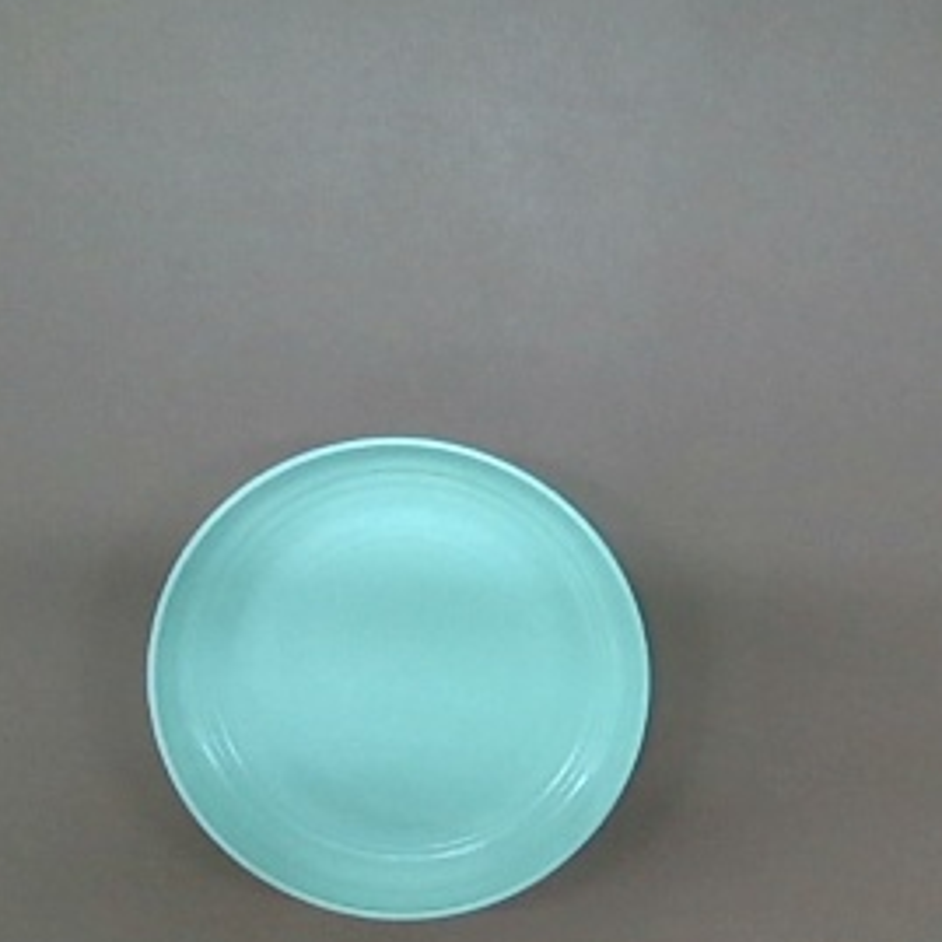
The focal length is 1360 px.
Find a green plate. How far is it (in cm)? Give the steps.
Pixel: (397, 635)
Endpoints: (148, 679), (646, 679)
Apparent span = 646 − 148 = 498 px
Actual span ≈ 19.6 cm
Distance = focal length × actual span / apparent span = 1360 × 19.6 / 498 = 53.5 cm
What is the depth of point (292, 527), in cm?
53.9
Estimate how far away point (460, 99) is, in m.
0.514
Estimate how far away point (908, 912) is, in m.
0.593
